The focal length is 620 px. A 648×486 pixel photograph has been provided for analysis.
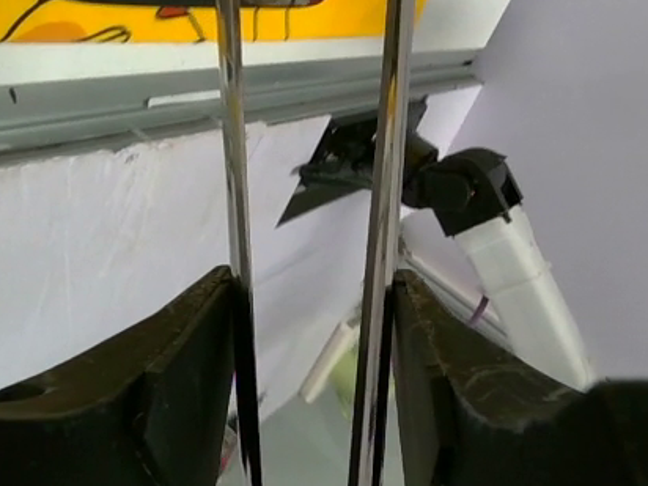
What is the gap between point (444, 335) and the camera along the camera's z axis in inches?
3.92

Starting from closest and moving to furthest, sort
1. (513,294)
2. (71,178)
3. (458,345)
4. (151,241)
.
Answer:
(458,345), (71,178), (151,241), (513,294)

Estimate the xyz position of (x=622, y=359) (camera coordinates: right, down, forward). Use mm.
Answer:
(412, 160, 849)

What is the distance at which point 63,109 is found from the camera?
0.295 metres

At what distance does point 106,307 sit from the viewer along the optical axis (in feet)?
1.413

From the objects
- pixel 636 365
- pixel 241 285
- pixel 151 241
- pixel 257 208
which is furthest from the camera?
pixel 636 365

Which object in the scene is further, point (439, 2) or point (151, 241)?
point (439, 2)

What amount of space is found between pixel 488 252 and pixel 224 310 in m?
0.453

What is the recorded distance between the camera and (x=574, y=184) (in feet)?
2.654

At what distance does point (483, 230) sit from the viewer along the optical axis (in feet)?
1.816

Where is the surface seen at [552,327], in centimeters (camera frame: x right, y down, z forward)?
(20.4, 7.5, 54.8)

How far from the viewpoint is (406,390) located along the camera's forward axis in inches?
4.94

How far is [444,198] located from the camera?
1.829ft

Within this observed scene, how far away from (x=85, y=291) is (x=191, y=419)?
0.315 metres

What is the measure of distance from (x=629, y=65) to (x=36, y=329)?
0.705m

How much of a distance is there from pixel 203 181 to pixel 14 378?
6.83 inches

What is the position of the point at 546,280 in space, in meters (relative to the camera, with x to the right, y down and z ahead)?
(0.201, 0.034, 0.554)

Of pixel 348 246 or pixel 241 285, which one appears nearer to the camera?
pixel 241 285

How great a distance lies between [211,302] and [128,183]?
25.7 cm

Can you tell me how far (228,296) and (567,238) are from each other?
780 mm

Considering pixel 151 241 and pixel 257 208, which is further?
pixel 257 208

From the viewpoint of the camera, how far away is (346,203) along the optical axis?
2.288 ft

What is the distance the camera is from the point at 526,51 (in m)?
0.790
